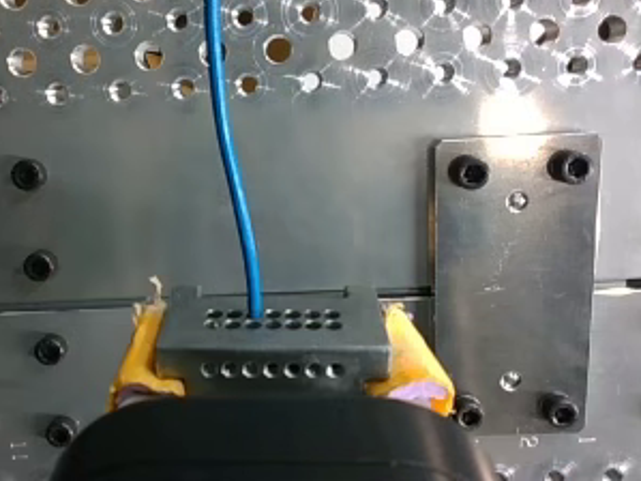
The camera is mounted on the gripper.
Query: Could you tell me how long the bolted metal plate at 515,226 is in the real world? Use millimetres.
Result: Approximately 98 mm.
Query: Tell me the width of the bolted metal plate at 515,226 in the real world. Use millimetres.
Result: Approximately 50 mm.
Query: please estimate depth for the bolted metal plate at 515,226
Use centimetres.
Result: Approximately 20.5 cm.
